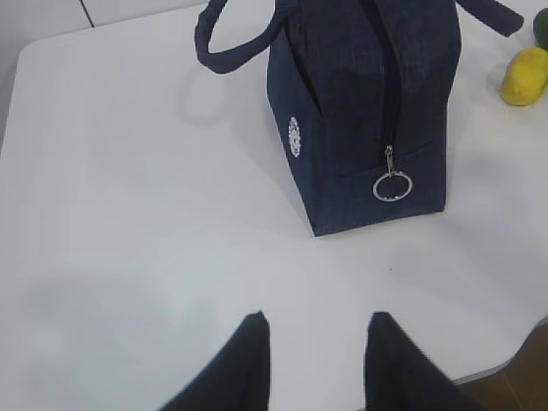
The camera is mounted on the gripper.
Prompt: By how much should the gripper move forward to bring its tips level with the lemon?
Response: About 38.9 centimeters.

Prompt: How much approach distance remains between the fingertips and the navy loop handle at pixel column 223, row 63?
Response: About 28.8 centimeters.

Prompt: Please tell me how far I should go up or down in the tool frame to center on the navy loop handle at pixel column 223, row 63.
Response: 5.5 centimeters up.

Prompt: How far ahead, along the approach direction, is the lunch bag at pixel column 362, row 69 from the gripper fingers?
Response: About 21.5 centimeters.

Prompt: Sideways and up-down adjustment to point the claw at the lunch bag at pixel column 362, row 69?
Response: 3.0 centimeters to the right; 5.5 centimeters up.

